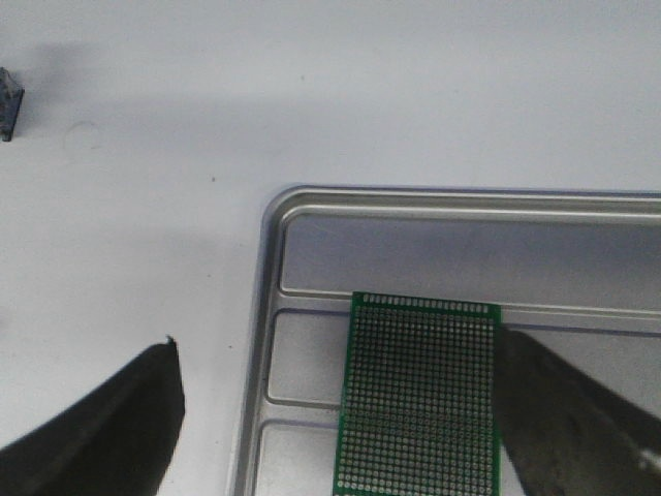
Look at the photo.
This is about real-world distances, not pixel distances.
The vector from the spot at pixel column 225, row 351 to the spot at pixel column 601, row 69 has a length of 21.8cm.
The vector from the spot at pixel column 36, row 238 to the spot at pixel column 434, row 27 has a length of 22.5cm.
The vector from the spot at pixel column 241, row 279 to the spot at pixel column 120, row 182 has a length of 8.3cm.
